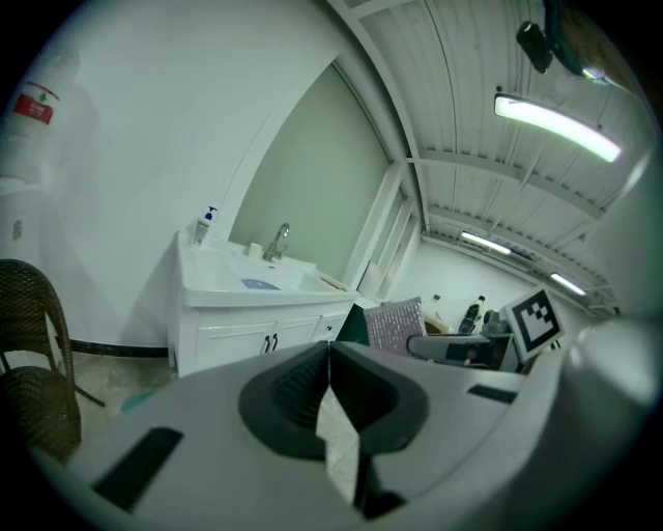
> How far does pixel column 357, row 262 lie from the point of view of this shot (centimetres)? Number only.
207.6
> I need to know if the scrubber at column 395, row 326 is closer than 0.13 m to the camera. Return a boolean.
false
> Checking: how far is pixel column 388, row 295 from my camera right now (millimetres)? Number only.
3615
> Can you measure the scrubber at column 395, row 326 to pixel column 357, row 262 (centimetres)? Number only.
189.0
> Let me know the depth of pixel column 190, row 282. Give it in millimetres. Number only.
289
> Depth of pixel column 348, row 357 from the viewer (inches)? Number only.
3.4
